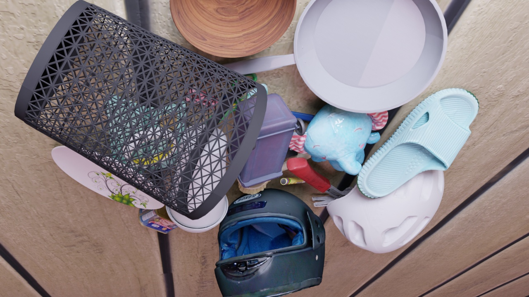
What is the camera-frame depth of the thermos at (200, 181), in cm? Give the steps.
Edges: (226, 135), (172, 221)
Physical span parallel to the image plane ≈ 20.1 cm
Apparent span = √((226 - 172)² + (221 - 135)²) = 102 px
Focal length ≈ 380 px
Depth = focal length · physical span / apparent span = 380 · 20.1 / 102 = 74.9 cm
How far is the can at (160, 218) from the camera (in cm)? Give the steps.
Edges: (140, 223), (174, 223)
Physical span parallel to the image plane ≈ 8.3 cm
Apparent span = 174 - 140 = 34 px
Depth = focal length · physical span / apparent span = 380 · 8.3 / 34 = 92.8 cm
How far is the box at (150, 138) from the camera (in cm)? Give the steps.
Edges: (108, 130), (184, 129)
Physical span parallel to the image plane ≈ 13.9 cm
Apparent span = √((184 - 108)² + (130 - 129)²) = 76 px
Depth = focal length · physical span / apparent span = 380 · 13.9 / 76 = 69.5 cm
